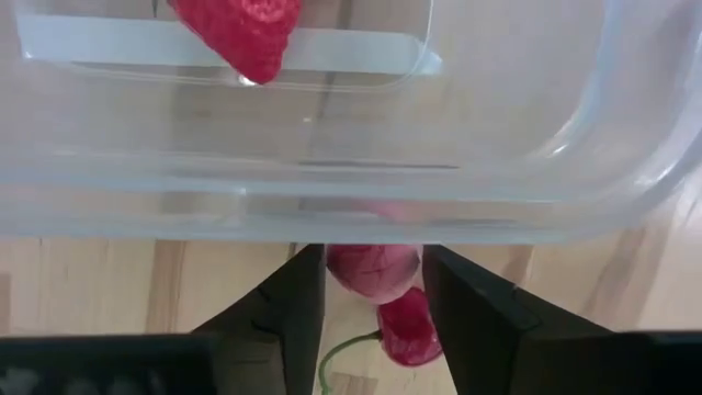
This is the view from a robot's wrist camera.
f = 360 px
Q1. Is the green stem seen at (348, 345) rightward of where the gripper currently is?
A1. no

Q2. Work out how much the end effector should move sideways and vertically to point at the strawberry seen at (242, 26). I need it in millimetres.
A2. 35 mm to the left; 63 mm up

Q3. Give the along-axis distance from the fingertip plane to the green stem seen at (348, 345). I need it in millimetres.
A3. 9 mm

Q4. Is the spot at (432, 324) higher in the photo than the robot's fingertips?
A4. no

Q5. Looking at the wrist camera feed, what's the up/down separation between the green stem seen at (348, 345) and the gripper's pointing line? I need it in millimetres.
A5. 43 mm down

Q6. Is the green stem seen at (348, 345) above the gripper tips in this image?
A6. no

